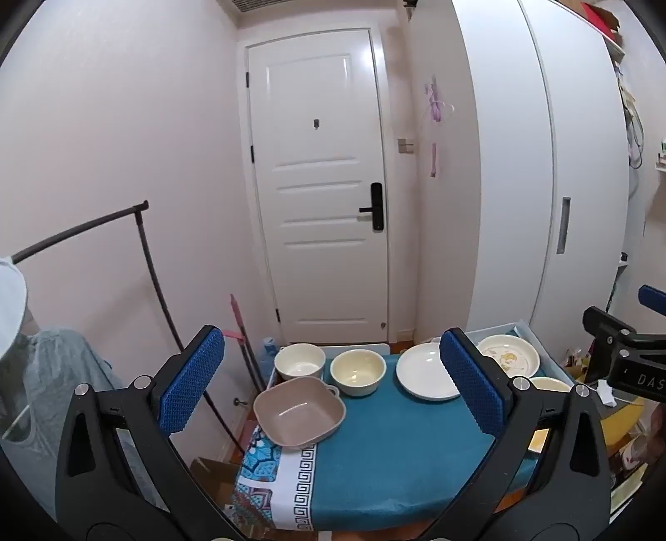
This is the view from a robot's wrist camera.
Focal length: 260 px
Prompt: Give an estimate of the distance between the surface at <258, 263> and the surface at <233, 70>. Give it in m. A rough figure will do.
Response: 1.16 m

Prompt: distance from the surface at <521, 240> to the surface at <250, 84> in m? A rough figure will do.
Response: 1.50 m

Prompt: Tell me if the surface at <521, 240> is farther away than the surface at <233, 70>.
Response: No

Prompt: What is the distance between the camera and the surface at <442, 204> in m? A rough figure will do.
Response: 0.95 m

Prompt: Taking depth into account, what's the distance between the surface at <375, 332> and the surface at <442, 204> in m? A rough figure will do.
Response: 0.95 m

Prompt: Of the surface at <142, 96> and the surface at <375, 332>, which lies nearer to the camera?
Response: The surface at <142, 96>

